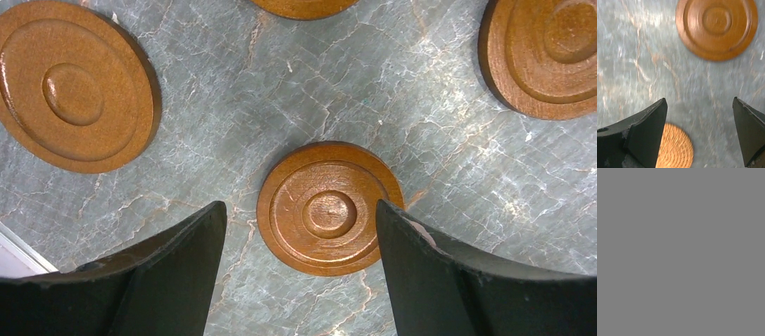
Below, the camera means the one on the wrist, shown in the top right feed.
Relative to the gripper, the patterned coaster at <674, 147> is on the left.
